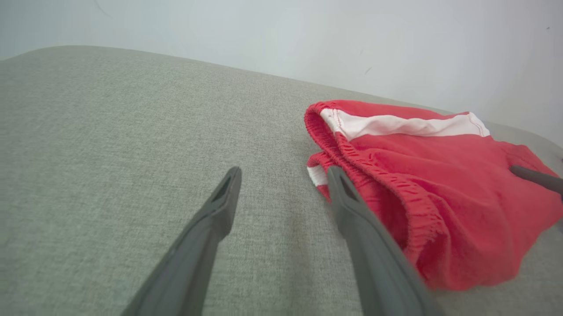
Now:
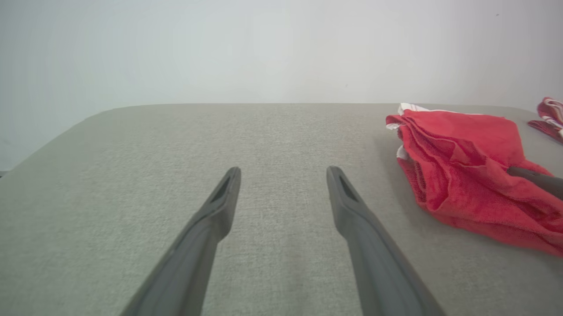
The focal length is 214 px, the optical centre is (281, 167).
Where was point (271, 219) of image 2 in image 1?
[270, 281]
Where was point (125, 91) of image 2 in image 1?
[92, 26]
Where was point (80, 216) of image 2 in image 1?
out of view
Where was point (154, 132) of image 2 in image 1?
[107, 89]
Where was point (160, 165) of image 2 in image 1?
[100, 146]
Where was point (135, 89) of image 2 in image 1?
[105, 25]
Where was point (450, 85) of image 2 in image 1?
[474, 97]
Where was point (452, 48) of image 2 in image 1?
[490, 55]
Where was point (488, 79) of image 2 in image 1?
[513, 98]
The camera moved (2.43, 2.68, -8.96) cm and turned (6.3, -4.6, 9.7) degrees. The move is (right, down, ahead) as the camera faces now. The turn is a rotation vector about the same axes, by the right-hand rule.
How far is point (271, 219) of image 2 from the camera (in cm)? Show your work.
Match in image 1: (270, 281)
Lens distortion: small
With the camera's turn undone = (270, 281) rotated by (-6.3, 4.6, -9.7) degrees = (310, 312)
Shift in y = 312 - 219 = 93 px
Pixels from centre = 312 - 167 = 145 px
Depth = (focal length * move down - pixels from centre * move ahead) / shift = (214 * 2.68 - 145 * (-8.96)) / 93 = (573.52 - (-1299.2)) / 93 = 1872.72 / 93 = 20.1 cm
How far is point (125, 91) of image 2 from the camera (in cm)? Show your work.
Match in image 1: (92, 26)
Lens distortion: too large to triangulate
Depth by eye: about 58.5 cm
